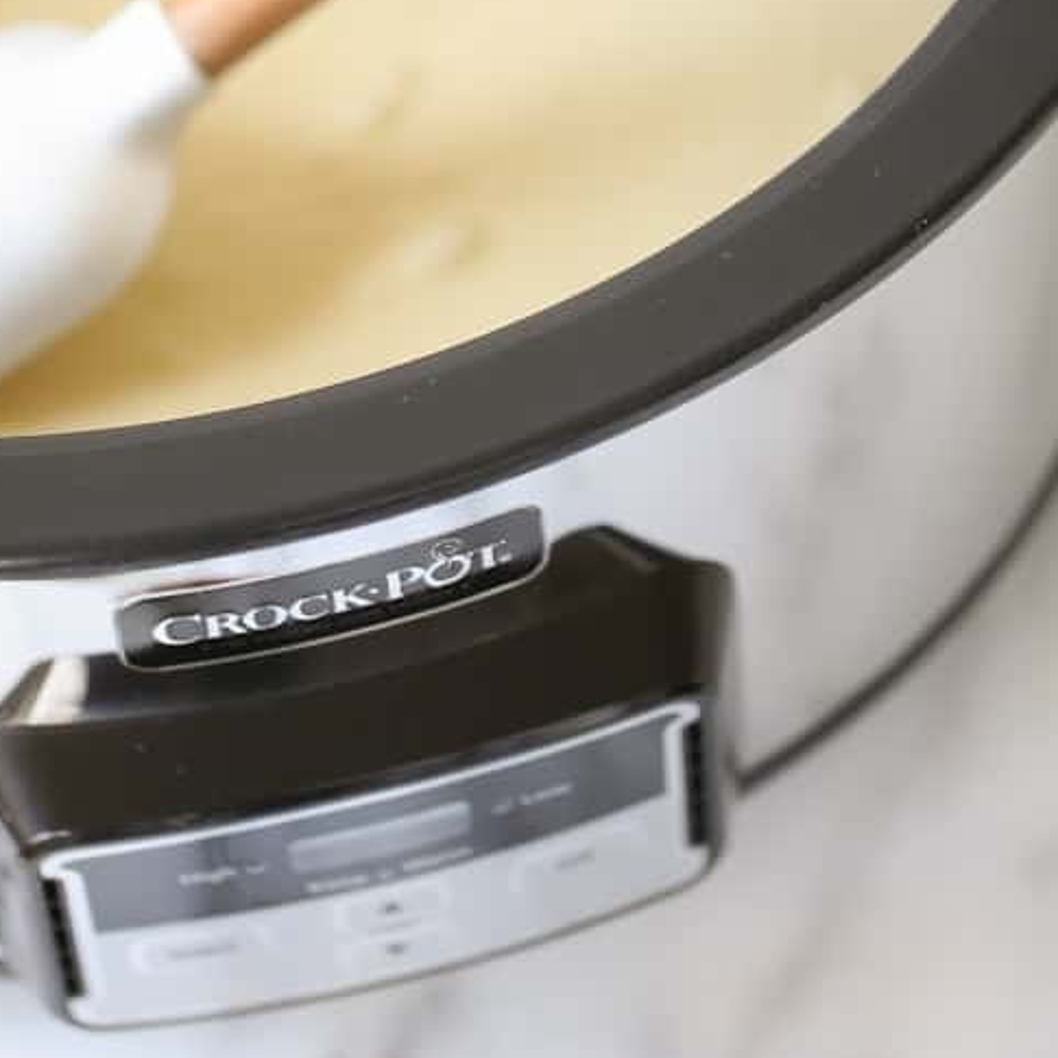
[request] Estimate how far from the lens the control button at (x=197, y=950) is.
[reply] Somewhere near 785 mm.
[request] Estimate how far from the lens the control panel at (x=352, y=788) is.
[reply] Somewhere near 758 mm.
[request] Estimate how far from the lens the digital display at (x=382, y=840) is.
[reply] Somewhere near 771 mm.
